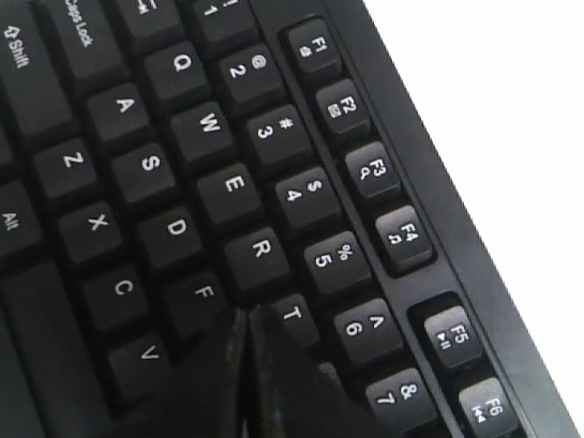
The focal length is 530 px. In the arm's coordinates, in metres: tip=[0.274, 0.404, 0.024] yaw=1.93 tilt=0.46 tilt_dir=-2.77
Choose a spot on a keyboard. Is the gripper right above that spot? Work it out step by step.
Keyboard: pixel (178, 227)
Spot straight below the gripper: (245, 362)
Offset right in the image: about -0.018 m
Offset up in the image: about 0.035 m
Image right, in the arm's axes = (cos(yaw), sin(yaw)) = (cos(1.93), sin(1.93)) = (-0.352, 0.936)
Image up, in the arm's axes = (-sin(yaw), cos(yaw)) = (-0.936, -0.352)
Move = offset right * image right + offset up * image up = -0.018 * (-0.352, 0.936) + 0.035 * (-0.936, -0.352) = (-0.026, -0.029) m
Target = tip + move = (0.274, 0.404) + (-0.026, -0.029) = (0.248, 0.375) m
Length of the move = sqrt((-0.026)^2 + (-0.029)^2) = 0.039 m
Lined up (within 0.02 m)? 0.039 >= 0.02, so no
